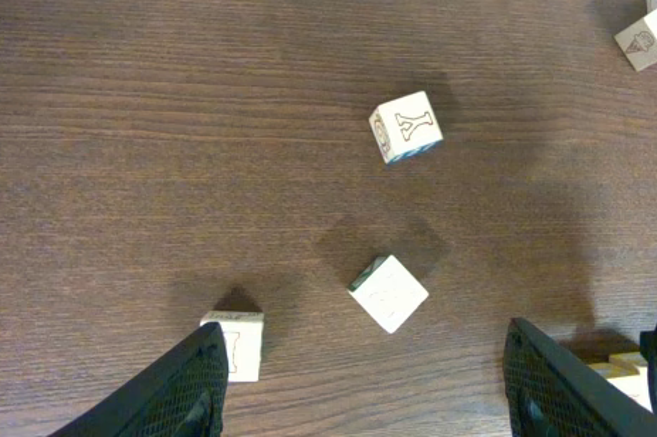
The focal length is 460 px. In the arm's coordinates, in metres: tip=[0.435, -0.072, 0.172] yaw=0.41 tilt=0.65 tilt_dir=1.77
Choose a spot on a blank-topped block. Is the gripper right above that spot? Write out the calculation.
Blank-topped block: at (389, 291)
Where the gripper would land: (318, 293)
Offset right in the picture ≈ 0.036 m
Offset up in the picture ≈ 0.003 m
Picture right, in the arm's axes = (cos(yaw), sin(yaw)) = (cos(0.41), sin(0.41)) = (0.917, 0.399)
Picture up, in the arm's axes = (-sin(yaw), cos(yaw)) = (-0.399, 0.917)
Move = offset right × picture right + offset up × picture up = 0.036 × (0.917, 0.399) + 0.003 × (-0.399, 0.917) = (0.032, 0.017) m
New position = tip + move = (0.435, -0.072) + (0.032, 0.017) = (0.467, -0.055) m
Length of the move = √(0.032² + 0.017²) = 0.036 m
Lined up (within 0.02 m)? 0.036 ≥ 0.02, so no
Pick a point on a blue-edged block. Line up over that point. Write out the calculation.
Blue-edged block: at (407, 128)
Where the gripper would land: (318, 293)
Offset right in the picture ≈ 0.047 m
Offset up in the picture ≈ 0.092 m
Picture right, in the arm's axes = (cos(yaw), sin(yaw)) = (cos(0.41), sin(0.41)) = (0.917, 0.399)
Picture up, in the arm's axes = (-sin(yaw), cos(yaw)) = (-0.399, 0.917)
Move = offset right × picture right + offset up × picture up = 0.047 × (0.917, 0.399) + 0.092 × (-0.399, 0.917) = (0.006, 0.103) m
New position = tip + move = (0.435, -0.072) + (0.006, 0.103) = (0.441, 0.031) m
Length of the move = √(0.006² + 0.103²) = 0.103 m
Lined up before the move (within 0.02 m)? 0.103 ≥ 0.02, so no
